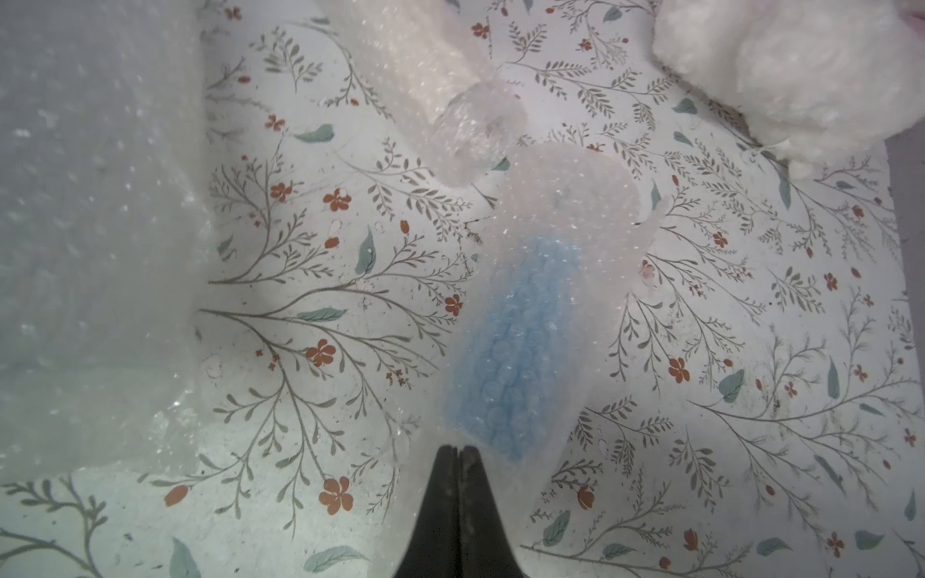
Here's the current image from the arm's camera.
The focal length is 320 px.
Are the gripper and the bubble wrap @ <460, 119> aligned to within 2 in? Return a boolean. False
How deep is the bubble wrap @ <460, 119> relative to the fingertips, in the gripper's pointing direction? ~0.148 m
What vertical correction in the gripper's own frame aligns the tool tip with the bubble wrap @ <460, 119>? 0.084 m up
